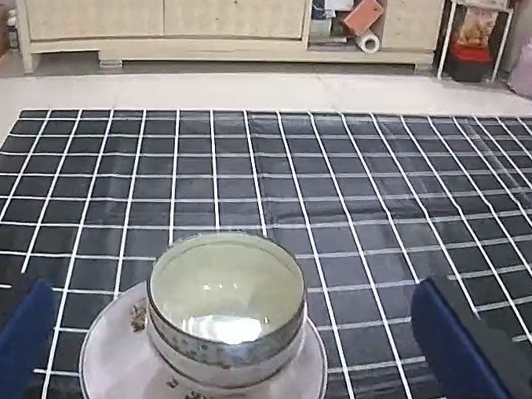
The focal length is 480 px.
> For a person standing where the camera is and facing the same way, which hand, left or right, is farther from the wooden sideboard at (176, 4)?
right
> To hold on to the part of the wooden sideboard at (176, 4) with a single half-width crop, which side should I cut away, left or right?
right
